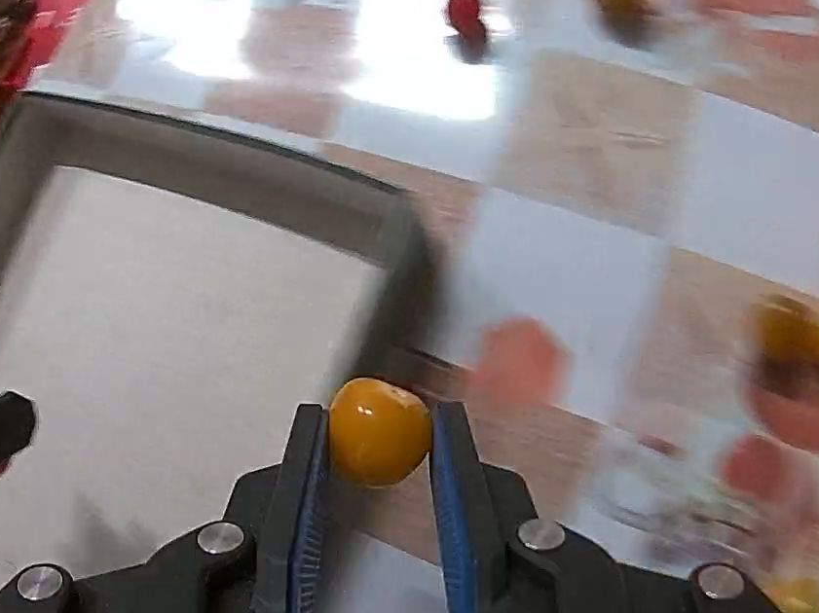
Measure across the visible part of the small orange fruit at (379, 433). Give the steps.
Physical size ≈ 2.2 cm
Opposite edges: (379, 379), (379, 487)
Size in pixels = 487 − 379 = 108 px
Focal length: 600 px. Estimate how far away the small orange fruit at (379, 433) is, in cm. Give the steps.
Depth = focal length × physical size / size in pixels = 600 × 2.2 / 108 = 12.2 cm
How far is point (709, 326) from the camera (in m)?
0.175
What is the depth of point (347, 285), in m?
0.211
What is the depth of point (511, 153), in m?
0.209
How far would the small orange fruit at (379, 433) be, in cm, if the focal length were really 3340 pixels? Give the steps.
Depth = focal length × physical size / size in pixels = 3340 × 2.2 / 108 = 68.0 cm
